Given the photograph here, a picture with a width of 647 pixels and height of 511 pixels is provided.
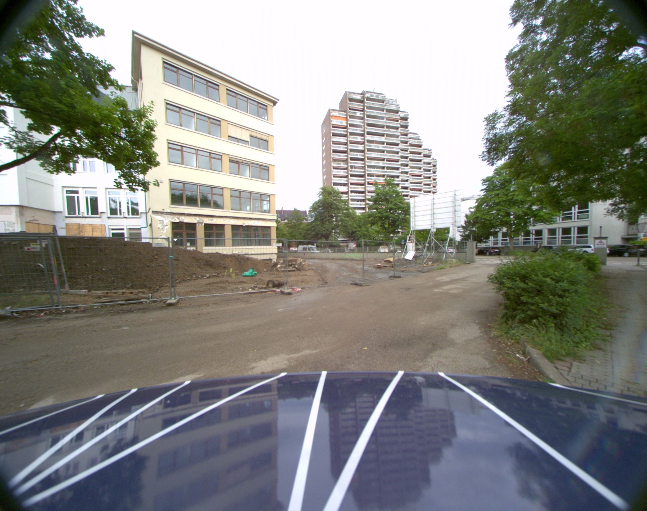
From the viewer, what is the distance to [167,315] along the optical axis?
6.14m

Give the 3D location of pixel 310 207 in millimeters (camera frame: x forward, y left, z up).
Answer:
(41796, 2629, 9349)

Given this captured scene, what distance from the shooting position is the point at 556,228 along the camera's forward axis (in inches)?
1527

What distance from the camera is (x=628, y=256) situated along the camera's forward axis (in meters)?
22.5

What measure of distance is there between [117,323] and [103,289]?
196 inches

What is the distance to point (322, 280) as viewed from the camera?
13.3m

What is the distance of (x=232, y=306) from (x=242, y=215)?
22194mm

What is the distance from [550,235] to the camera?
3848 centimetres

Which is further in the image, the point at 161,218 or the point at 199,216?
the point at 199,216

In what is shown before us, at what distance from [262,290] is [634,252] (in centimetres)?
4026

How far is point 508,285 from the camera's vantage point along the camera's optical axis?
3.77 metres

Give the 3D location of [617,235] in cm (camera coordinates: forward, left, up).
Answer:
(3455, -4451, 344)

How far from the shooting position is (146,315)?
6150 millimetres

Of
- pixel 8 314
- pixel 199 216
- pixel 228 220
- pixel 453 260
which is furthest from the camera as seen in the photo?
pixel 228 220

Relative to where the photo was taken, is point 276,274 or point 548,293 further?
point 276,274

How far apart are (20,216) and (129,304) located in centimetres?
2674

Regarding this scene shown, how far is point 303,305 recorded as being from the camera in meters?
7.08

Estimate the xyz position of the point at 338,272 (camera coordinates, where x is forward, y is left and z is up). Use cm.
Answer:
(1563, -95, -96)

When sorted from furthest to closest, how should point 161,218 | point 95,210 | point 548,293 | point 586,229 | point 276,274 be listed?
1. point 586,229
2. point 95,210
3. point 161,218
4. point 276,274
5. point 548,293

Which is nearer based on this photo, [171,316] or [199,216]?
[171,316]

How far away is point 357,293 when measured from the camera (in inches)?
326

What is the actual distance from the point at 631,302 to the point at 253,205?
34984 mm

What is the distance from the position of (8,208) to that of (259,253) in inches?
884
